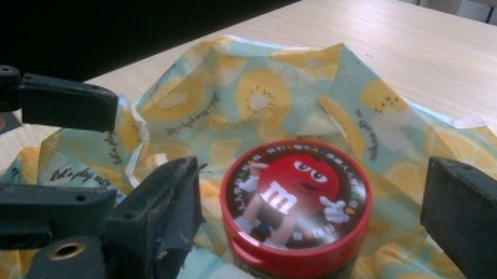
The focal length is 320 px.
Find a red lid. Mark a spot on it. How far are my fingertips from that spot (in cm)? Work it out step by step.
Where the fingertips would meet: at (306, 172), depth ≈ 11.2 cm
Red lid: at (298, 201), depth ≈ 12.7 cm
Forward = object depth − fingertip depth = 12.7 − 11.2 = 1.5 cm
Right of the fingertips ≈ -0.2 cm
Down from the fingertips ≈ 1.3 cm
Straight-line distance = √(forward² + right² + down²) = √(1.5² + (-0.2)² + 1.3²) = 2.0 cm
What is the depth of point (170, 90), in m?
0.215
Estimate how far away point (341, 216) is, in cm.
12.3
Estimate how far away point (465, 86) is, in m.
0.330
